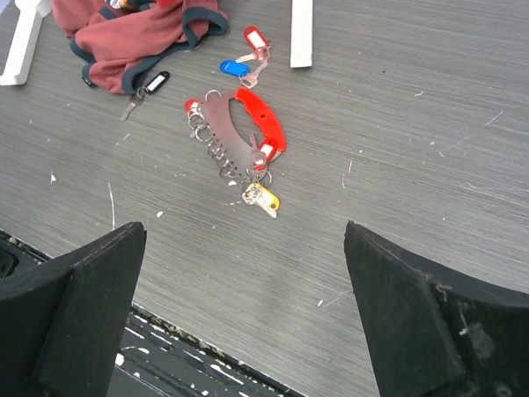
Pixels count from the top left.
Query: lateral offset of the key at (135, 99) from the end effector's fingertips.
Result: left 17.0 cm
Query: What forward distance along the gripper's axis separates the fingertips from the key at (135, 99)?
Result: 36.5 cm
